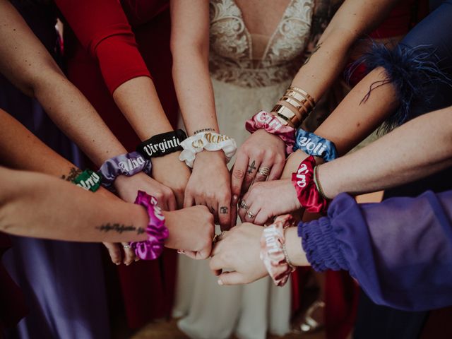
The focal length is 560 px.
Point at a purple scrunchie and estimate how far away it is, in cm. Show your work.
Location: (151, 229)
Edges: (150, 195), (151, 259)
Apparent size = √((151 − 150)² + (259 − 195)²) = 64 px
True size ≈ 9.1 cm
Distance from the camera = focal length × true size ÷ apparent size = 560 × 9.1 ÷ 64 = 79.6 cm
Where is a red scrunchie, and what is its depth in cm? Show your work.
Location: (308, 187)
Edges: (301, 162), (316, 212)
Apparent size = √((316 − 301)² + (212 − 162)²) = 52 px
True size ≈ 8.1 cm
Distance from the camera = focal length × true size ÷ apparent size = 560 × 8.1 ÷ 52 = 87.2 cm
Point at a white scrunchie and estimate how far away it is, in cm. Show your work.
Location: (206, 145)
Edges: (182, 150), (234, 142)
Apparent size = √((234 − 182)² + (150 − 142)²) = 53 px
True size ≈ 8.9 cm
Distance from the camera = focal length × true size ÷ apparent size = 560 × 8.9 ÷ 53 = 94.0 cm
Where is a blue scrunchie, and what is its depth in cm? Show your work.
Location: (315, 145)
Edges: (295, 136), (337, 155)
Apparent size = √((337 − 295)² + (155 − 136)²) = 46 px
True size ≈ 7.5 cm
Distance from the camera = focal length × true size ÷ apparent size = 560 × 7.5 ÷ 46 = 91.3 cm
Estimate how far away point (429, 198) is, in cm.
75.1
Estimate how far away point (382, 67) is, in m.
0.930
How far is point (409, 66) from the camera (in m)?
0.897
